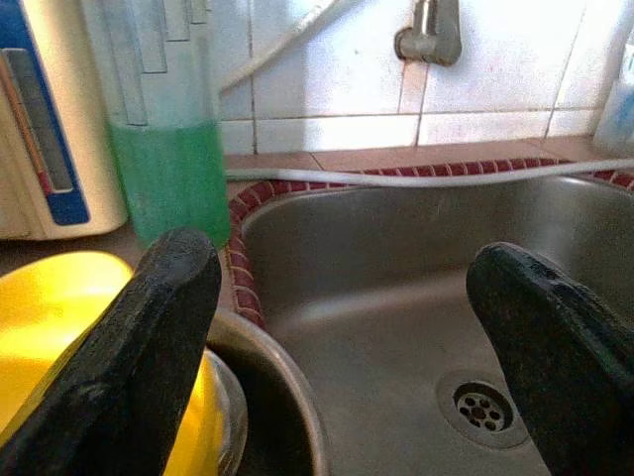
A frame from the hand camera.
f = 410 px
Prompt: farther from camera: pixel x=316, y=173 or the metal bowl at x=282, y=398?
Response: pixel x=316, y=173

Prompt: Order pixel x=392, y=218 and pixel x=438, y=431 by distance to the camera: which is closest?
Response: pixel x=438, y=431

Prompt: How far does pixel x=529, y=296 lie from the point of view of this shot?
Response: 7.9 centimetres

Prompt: In three-dimensional space, how far apart are pixel x=158, y=340 and the metal bowl at x=282, y=398?
Response: 8.5 centimetres

Prompt: Please report the distance between the lens and pixel x=469, y=79.
Response: 45.6 centimetres

Prompt: Say the depth of pixel x=158, y=340.
Response: 6.6 centimetres

